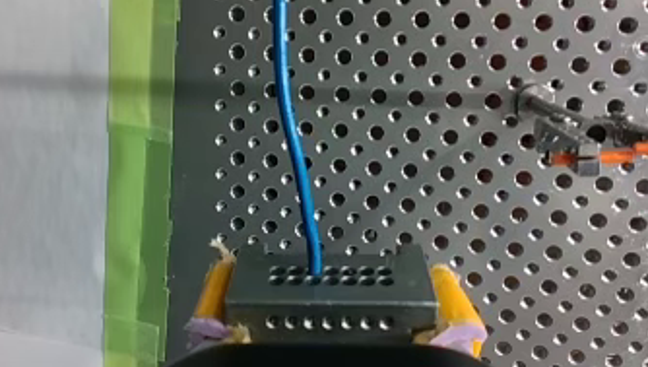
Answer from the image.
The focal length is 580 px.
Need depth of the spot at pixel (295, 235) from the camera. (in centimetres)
34.6 centimetres.
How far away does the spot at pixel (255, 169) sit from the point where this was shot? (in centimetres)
34.1 centimetres.
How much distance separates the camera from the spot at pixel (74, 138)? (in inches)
14.2 inches.
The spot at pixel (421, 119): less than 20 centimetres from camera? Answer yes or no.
No.
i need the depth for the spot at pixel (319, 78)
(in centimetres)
32.3 centimetres.
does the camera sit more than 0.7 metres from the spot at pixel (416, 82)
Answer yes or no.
No.
